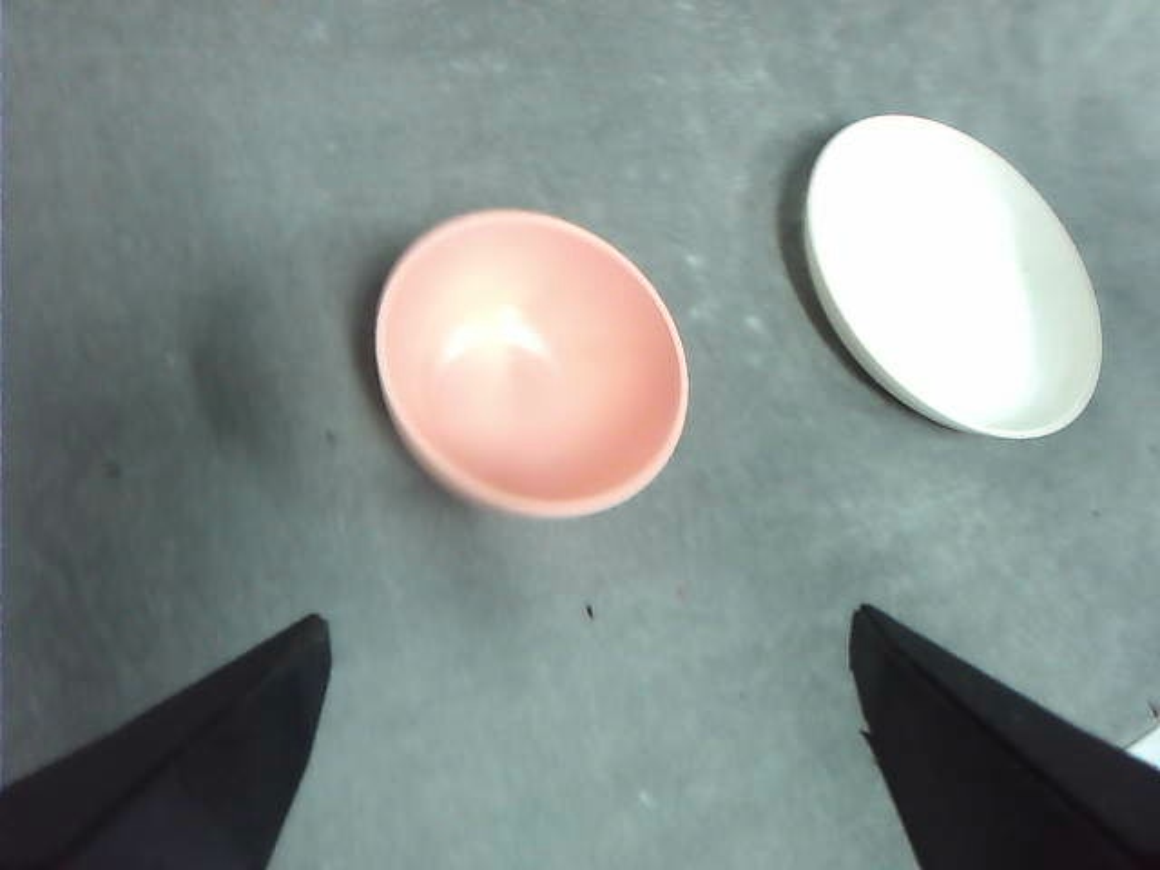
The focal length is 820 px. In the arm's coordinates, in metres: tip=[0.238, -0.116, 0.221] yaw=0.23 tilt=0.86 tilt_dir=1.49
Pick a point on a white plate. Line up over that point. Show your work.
White plate: at (952, 281)
Where the gripper would land: (408, 752)
Offset right in the picture ≈ 0.292 m
Offset up in the picture ≈ 0.265 m
Picture right, in the arm's axes = (cos(yaw), sin(yaw)) = (cos(0.23), sin(0.23)) = (0.974, 0.228)
Picture up, in the arm's axes = (-sin(yaw), cos(yaw)) = (-0.228, 0.974)
Move = offset right · picture right + offset up · picture up = 0.292 · (0.974, 0.228) + 0.265 · (-0.228, 0.974) = (0.224, 0.325) m
Target = tip + move = (0.238, -0.116) + (0.224, 0.325) = (0.462, 0.209) m
Length of the move = √(0.224² + 0.325²) = 0.395 m
Lined up to begin with (within 0.02 m)? 0.395 ≥ 0.02, so no
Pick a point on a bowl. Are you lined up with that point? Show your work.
Bowl: at (530, 352)
Where the gripper would land: (408, 752)
Offset right in the picture ≈ 0.034 m
Offset up in the picture ≈ 0.159 m
Picture right, in the arm's axes = (cos(yaw), sin(yaw)) = (cos(0.23), sin(0.23)) = (0.974, 0.228)
Picture up, in the arm's axes = (-sin(yaw), cos(yaw)) = (-0.228, 0.974)
Move = offset right · picture right + offset up · picture up = 0.034 · (0.974, 0.228) + 0.159 · (-0.228, 0.974) = (-0.003, 0.163) m
Target = tip + move = (0.238, -0.116) + (-0.003, 0.163) = (0.235, 0.047) m
Length of the move = √((-0.003)² + 0.163²) = 0.163 m
Lined up (within 0.02 m)? 0.163 ≥ 0.02, so no
